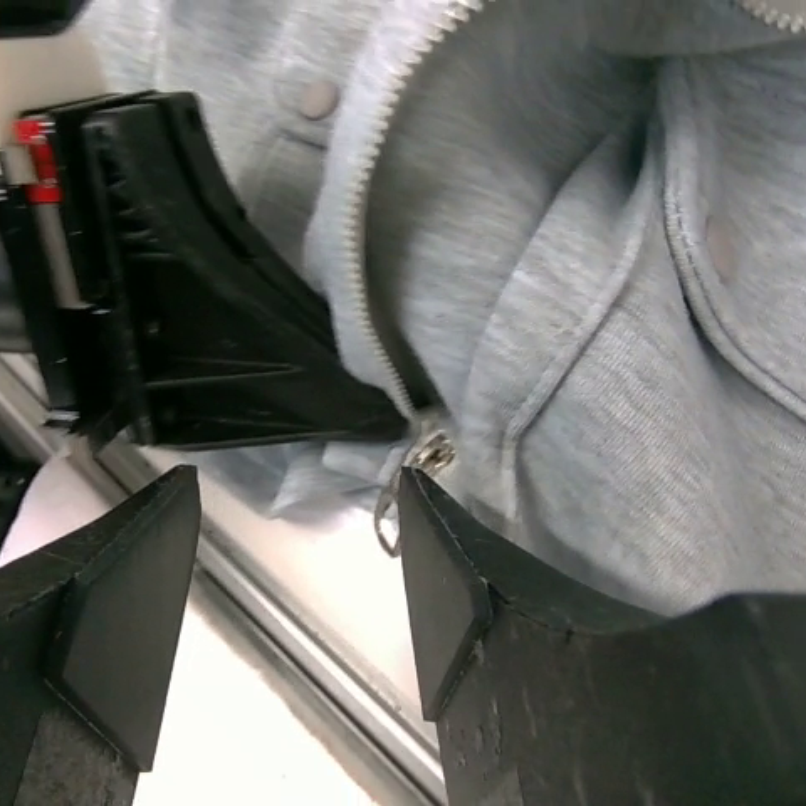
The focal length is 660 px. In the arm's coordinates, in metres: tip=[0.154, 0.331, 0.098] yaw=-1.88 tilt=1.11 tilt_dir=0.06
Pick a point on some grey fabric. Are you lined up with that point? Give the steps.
Grey fabric: pixel (600, 234)
Spot straight below the gripper: (442, 481)
Error right in the picture ≈ 0.058 m
Error up in the picture ≈ 0.058 m
Picture right, in the arm's axes = (cos(yaw), sin(yaw)) = (cos(-1.88), sin(-1.88)) = (-0.304, -0.953)
Picture up, in the arm's axes = (-sin(yaw), cos(yaw)) = (0.953, -0.304)
Move = error right × picture right + error up × picture up = 0.058 × (-0.304, -0.953) + 0.058 × (0.953, -0.304) = (0.038, -0.073) m
Target = tip + move = (0.154, 0.331) + (0.038, -0.073) = (0.192, 0.258) m
Distance to move = √(0.038² + (-0.073)²) = 0.082 m
Lined up (within 0.02 m)? 0.082 ≥ 0.02, so no
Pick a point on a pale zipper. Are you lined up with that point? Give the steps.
Pale zipper: pixel (432, 452)
Spot straight below the gripper: (442, 481)
Error right in the picture ≈ -0.001 m
Error up in the picture ≈ 0.009 m
Picture right, in the arm's axes = (cos(yaw), sin(yaw)) = (cos(-1.88), sin(-1.88)) = (-0.304, -0.953)
Picture up, in the arm's axes = (-sin(yaw), cos(yaw)) = (0.953, -0.304)
Move = error right × picture right + error up × picture up = -0.001 × (-0.304, -0.953) + 0.009 × (0.953, -0.304) = (0.009, -0.002) m
Target = tip + move = (0.154, 0.331) + (0.009, -0.002) = (0.163, 0.329) m
Distance to move = √(0.009² + (-0.002)²) = 0.009 m
Lined up (within 0.02 m)? 0.009 < 0.02, so yes
